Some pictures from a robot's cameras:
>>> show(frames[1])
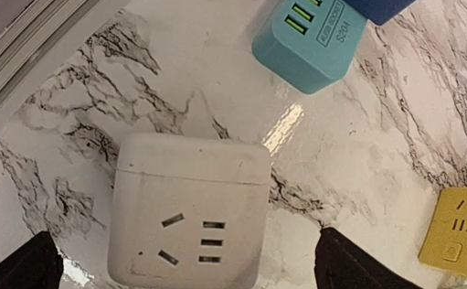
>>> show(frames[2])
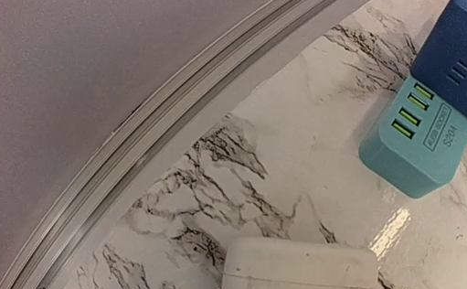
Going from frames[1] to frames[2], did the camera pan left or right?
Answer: left
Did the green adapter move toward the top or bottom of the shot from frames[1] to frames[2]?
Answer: bottom
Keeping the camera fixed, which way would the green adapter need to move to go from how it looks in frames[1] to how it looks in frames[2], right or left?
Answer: right
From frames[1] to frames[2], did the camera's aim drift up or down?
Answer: up
